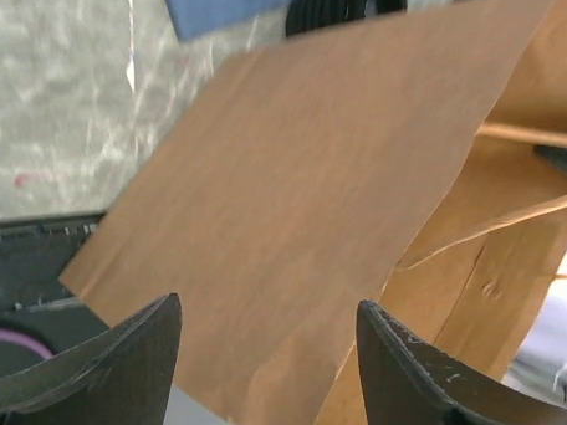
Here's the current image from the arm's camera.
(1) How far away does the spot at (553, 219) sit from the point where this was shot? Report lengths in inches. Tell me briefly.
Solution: 11.5 inches, roughly.
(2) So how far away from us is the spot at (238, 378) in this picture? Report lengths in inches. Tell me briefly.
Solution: 8.2 inches or so.
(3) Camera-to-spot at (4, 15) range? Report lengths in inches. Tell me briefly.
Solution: 13.9 inches or so.
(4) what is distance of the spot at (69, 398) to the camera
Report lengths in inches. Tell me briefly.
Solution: 2.9 inches, roughly.
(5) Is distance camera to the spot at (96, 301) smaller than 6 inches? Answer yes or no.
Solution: No.
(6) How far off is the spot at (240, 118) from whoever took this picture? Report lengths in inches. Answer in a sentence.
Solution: The spot at (240, 118) sits about 14.5 inches away.
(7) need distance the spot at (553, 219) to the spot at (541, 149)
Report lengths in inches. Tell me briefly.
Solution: roughly 1.8 inches
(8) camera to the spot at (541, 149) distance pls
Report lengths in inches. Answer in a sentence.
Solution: The camera is 11.0 inches from the spot at (541, 149).
